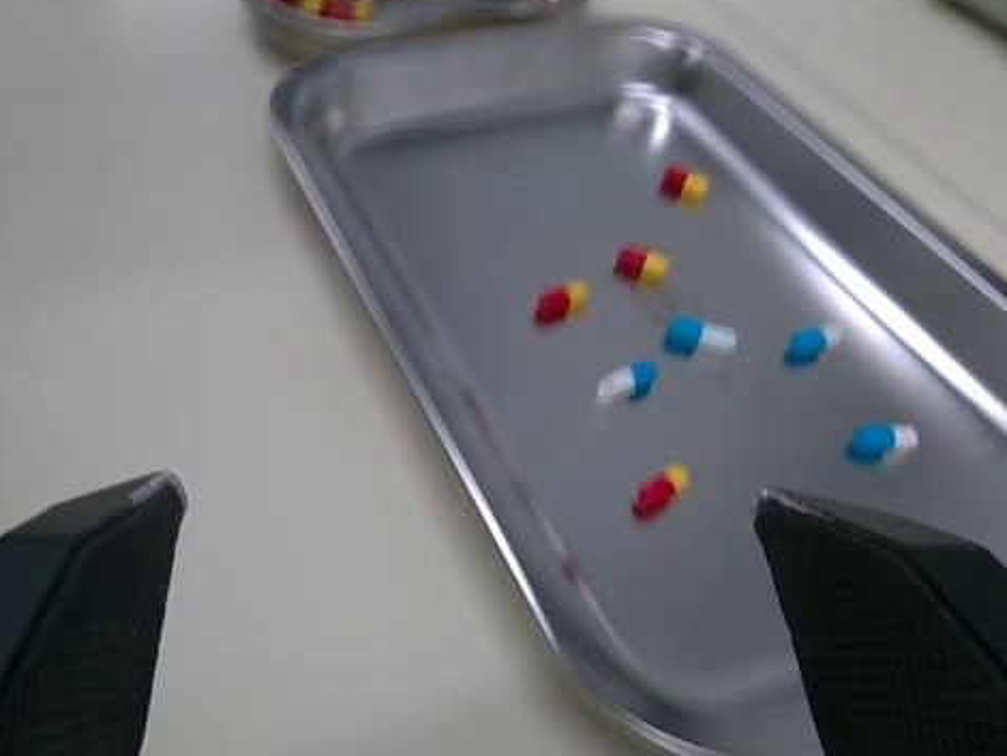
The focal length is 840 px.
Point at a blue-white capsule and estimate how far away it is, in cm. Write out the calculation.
Pixel: (875, 442)
Edges: (849, 444), (918, 444)
Size in pixels = 918 - 849 = 69 px
Physical size ~ 2.2 cm
Distance = focal length * physical size / size in pixels = 840 * 2.2 / 69 = 26.8 cm
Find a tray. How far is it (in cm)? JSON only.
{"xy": [481, 168], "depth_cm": 34.2}
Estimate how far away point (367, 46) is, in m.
0.37
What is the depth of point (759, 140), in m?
0.34
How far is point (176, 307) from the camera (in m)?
0.29
